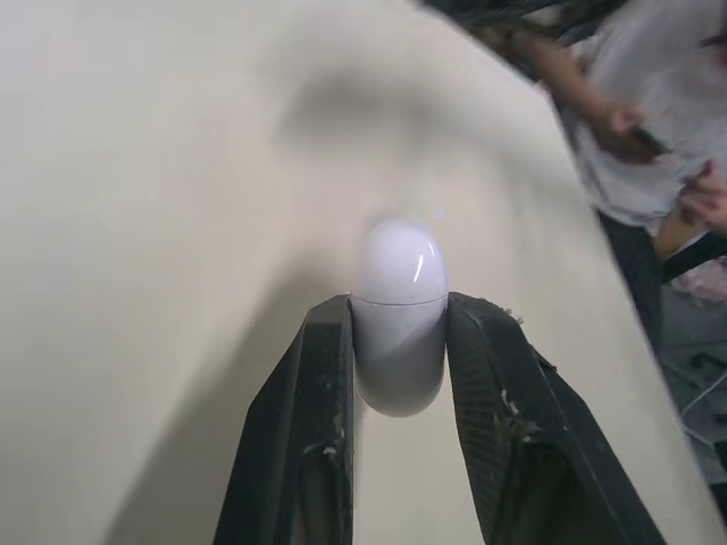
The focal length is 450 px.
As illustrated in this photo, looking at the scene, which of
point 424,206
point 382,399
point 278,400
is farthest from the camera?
point 424,206

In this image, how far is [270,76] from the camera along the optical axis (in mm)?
229

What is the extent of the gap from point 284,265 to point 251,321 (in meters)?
0.028

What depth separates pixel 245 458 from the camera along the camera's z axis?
0.061 metres

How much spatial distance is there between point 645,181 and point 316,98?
36.26 inches

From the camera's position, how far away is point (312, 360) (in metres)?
0.071

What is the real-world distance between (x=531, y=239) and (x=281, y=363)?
238mm

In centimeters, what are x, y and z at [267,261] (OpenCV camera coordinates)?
(-3.1, -0.4, 14.8)

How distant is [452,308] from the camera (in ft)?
0.281

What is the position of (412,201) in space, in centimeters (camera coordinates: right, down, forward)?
(2.6, -3.7, 22.6)

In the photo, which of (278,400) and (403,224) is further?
(403,224)

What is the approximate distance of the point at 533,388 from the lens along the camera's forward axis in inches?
2.53

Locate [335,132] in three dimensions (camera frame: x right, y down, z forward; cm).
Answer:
(-1.4, -7.3, 22.8)

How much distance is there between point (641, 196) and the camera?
0.931m

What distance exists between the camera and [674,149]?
0.863 m

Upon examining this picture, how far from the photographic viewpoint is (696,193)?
75.6 centimetres

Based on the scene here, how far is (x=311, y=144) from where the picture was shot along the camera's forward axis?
209mm

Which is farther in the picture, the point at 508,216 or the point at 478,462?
the point at 508,216

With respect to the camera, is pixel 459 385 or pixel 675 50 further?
pixel 675 50

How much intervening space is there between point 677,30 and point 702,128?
0.636ft

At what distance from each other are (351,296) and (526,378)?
39mm

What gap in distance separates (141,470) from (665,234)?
1.172 m

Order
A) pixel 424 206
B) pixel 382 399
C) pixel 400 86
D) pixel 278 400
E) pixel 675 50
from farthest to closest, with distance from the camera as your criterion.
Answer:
pixel 675 50 → pixel 400 86 → pixel 424 206 → pixel 382 399 → pixel 278 400
